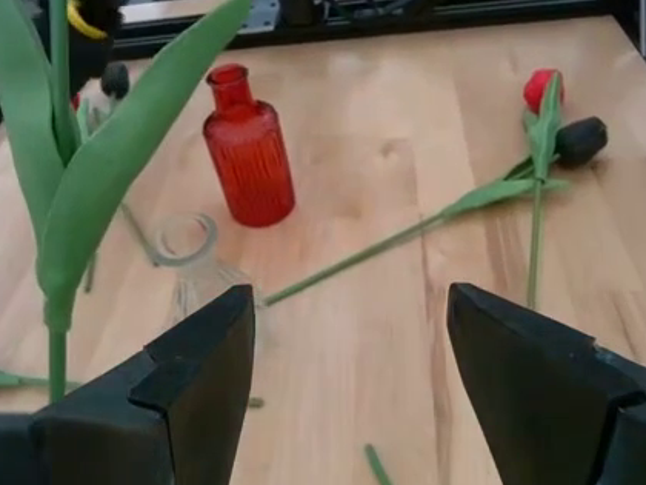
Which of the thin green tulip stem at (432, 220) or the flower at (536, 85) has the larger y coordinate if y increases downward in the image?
the thin green tulip stem

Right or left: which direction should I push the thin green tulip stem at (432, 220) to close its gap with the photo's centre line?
left

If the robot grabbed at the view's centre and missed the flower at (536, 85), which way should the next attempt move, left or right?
right

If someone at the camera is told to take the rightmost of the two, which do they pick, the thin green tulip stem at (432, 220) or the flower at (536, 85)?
the flower

